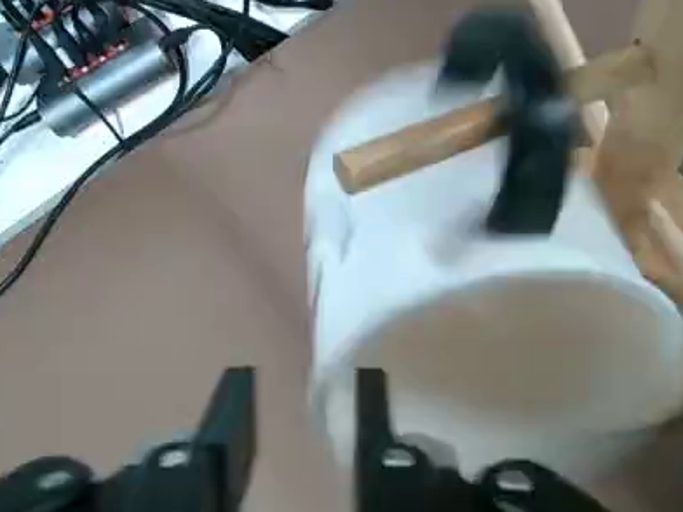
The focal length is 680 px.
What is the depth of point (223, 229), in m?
0.417
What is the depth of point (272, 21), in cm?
47.5
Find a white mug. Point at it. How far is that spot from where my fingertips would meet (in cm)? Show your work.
Where the fingertips would meet: pixel (307, 406), depth ~ 15.6 cm
White mug: pixel (523, 347), depth ~ 19.1 cm
Ahead = object depth - fingertip depth = 19.1 - 15.6 = 3.5 cm
Right of the fingertips ~ 5.9 cm
Down from the fingertips ~ -0.5 cm
Distance = sqrt(ahead**2 + right**2 + down**2) = sqrt(3.5**2 + 5.9**2 + (-0.5)**2) = 6.9 cm
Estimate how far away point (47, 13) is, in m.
0.461
